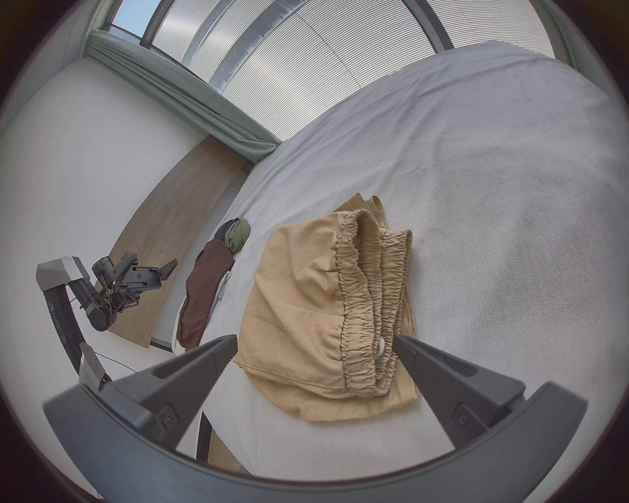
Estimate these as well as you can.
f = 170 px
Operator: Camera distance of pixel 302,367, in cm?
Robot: 13.6 cm
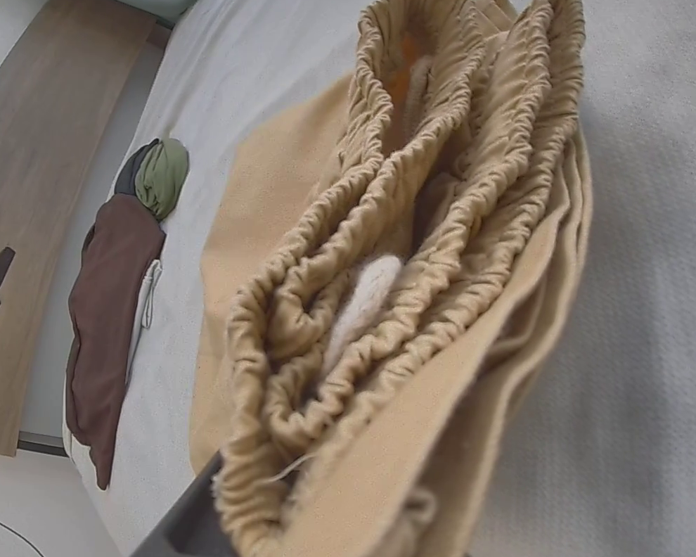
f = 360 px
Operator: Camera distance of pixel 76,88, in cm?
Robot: 83.3 cm
